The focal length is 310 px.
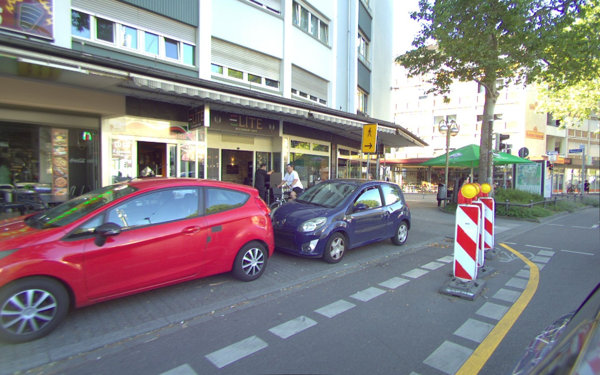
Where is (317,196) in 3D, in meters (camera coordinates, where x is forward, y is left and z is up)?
(6.42, -0.45, -0.24)

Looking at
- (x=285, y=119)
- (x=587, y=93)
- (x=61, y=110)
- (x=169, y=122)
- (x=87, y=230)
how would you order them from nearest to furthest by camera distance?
(x=87, y=230), (x=61, y=110), (x=169, y=122), (x=285, y=119), (x=587, y=93)

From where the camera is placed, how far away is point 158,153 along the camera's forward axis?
1535 centimetres

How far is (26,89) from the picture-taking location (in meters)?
7.13

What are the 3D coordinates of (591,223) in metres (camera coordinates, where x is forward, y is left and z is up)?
(10.35, -9.86, -1.28)

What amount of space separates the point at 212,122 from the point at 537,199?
13519 mm

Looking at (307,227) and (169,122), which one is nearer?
(307,227)

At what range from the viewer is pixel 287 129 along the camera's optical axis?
484 inches

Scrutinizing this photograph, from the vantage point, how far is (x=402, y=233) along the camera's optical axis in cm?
718

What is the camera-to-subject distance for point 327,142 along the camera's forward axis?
48.2 ft

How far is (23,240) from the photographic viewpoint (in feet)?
9.41

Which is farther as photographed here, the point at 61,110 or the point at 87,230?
the point at 61,110

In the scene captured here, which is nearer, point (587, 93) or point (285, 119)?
point (285, 119)

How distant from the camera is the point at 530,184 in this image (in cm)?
1663

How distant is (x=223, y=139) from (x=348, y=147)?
7.94 meters

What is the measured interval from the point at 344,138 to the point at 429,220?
6977mm

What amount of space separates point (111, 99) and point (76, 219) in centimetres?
638

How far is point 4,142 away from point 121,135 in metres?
6.78

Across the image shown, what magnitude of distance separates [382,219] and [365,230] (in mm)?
627

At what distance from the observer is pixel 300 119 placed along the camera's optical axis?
40.6 feet

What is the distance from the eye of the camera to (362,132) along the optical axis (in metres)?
10.0

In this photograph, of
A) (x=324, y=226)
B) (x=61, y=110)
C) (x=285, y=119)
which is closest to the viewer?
(x=324, y=226)

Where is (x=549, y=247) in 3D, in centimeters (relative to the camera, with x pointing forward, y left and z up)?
(697, -570, -138)
